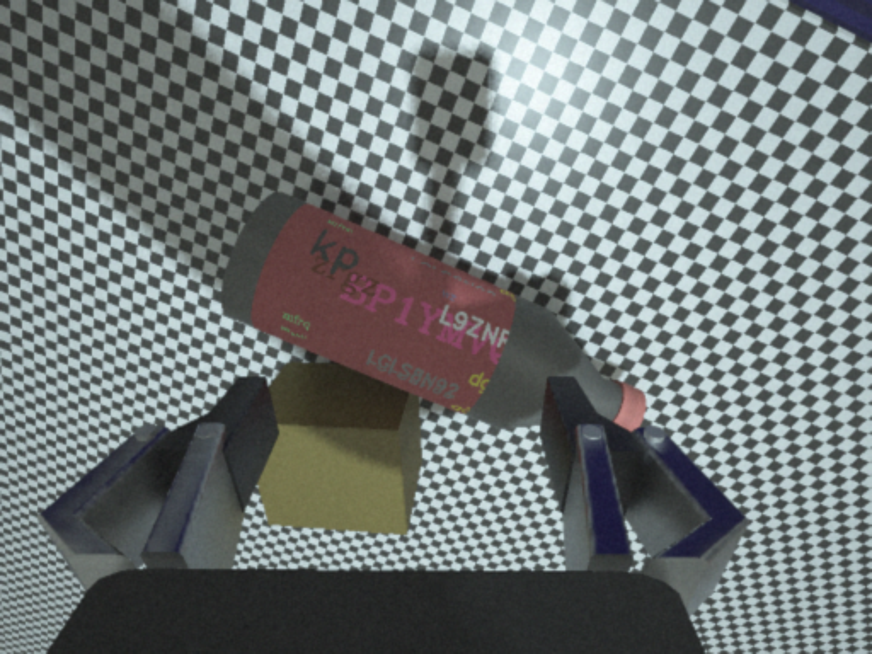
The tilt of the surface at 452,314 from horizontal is 45 degrees.
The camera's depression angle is 63 degrees.
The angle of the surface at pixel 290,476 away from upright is 90 degrees.
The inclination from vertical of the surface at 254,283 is 83 degrees.
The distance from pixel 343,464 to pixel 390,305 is 10.1 cm.
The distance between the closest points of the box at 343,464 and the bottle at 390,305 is 1.1 cm.
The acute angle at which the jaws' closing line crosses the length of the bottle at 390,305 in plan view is 23 degrees.
